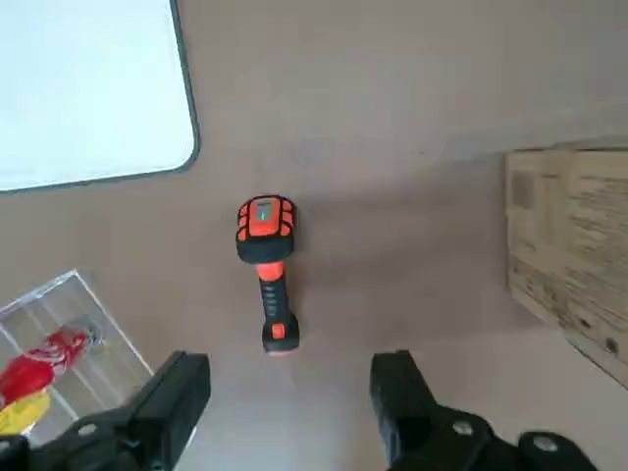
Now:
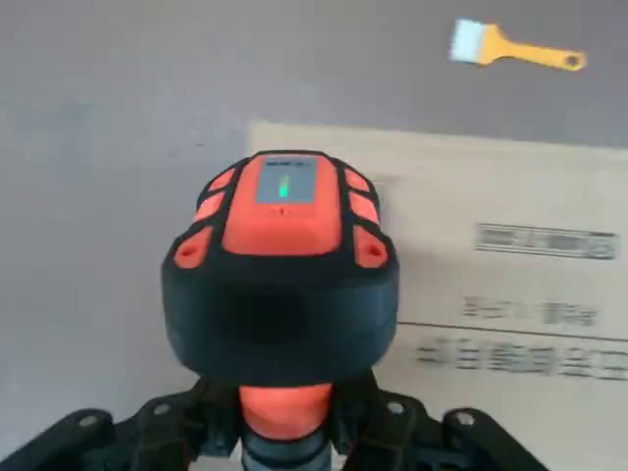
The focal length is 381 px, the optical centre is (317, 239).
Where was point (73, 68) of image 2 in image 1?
[296, 110]
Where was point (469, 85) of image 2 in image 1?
out of view
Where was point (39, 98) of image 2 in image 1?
[270, 143]
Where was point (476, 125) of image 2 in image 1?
out of view
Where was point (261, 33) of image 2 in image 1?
[464, 43]
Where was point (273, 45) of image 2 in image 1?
[476, 52]
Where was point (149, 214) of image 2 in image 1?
[381, 224]
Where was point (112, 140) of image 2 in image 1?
[340, 167]
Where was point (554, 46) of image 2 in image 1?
out of view
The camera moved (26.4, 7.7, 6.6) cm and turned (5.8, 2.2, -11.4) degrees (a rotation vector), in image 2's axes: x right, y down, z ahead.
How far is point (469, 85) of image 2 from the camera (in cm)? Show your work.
Match in image 1: out of view, so can't triangulate
Estimated depth ≈ 42.3 cm
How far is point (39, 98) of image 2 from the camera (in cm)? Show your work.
Match in image 1: (270, 143)
Lens distortion: small
Without the rotation = (270, 143) rotated by (-5.8, -2.2, 11.4) degrees = (272, 174)
Shift in x = 272 - 39 = 233 px
Pixels from centre = 272 - 317 = -45 px
Depth = (focal length * move right - pixels from centre * move ahead) / shift = (381 * 26.4 - (-45) * 6.6) / 233 = (10058.4 - (-297)) / 233 = 10355.4 / 233 = 44.4 cm
